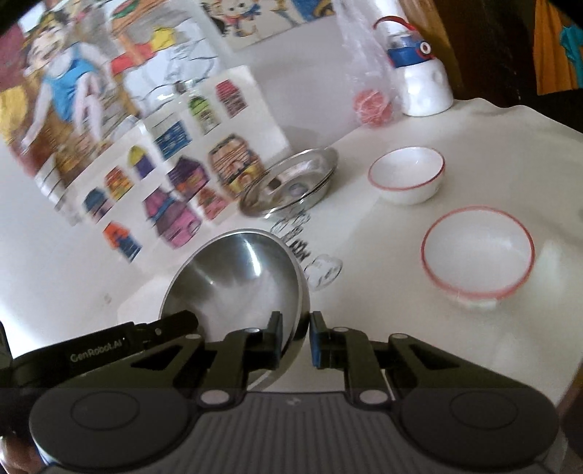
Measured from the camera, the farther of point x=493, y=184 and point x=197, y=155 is point x=197, y=155.
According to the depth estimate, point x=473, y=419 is 40 millimetres from the camera.
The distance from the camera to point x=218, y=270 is 209 millimetres.
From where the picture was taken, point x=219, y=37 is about 322 millimetres away.
